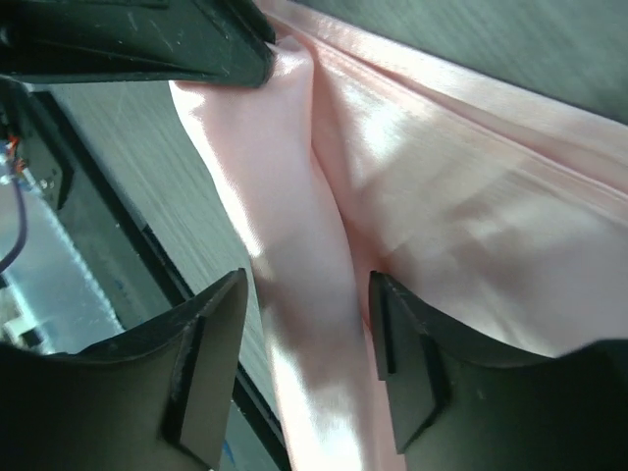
The scene depth at the shiny salmon-pink satin napkin at <442, 196> is 12.6 cm.
For the point at <572, 31> versus the point at <116, 256>, the deeper object is the point at <116, 256>.
Relative to the camera, the point at <439, 413> sits at a depth of 7.4 cm.
The distance between the camera and the point at <36, 63> comes out to 11.0 cm.
Straight-line distance, the point at <572, 31> to the shiny salmon-pink satin napkin at <442, 196>: 5.4 cm.
The point at <487, 18> sits 10.0 cm from the camera.
